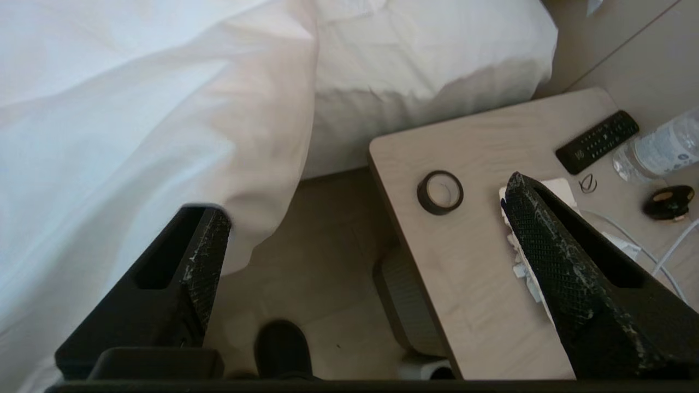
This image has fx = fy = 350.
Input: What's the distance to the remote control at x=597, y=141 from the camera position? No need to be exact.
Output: Approx. 54 cm
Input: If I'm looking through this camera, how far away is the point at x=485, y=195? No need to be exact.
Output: Approx. 48 cm
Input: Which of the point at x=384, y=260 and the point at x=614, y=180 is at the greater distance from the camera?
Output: The point at x=384, y=260
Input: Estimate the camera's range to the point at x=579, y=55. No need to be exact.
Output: Approx. 62 cm
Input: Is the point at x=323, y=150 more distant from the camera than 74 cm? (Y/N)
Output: N
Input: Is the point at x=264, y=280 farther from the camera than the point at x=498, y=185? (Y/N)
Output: Y
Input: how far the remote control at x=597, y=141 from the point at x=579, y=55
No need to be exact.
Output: Approx. 19 cm
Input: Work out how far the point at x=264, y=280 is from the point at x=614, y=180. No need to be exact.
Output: Approx. 73 cm
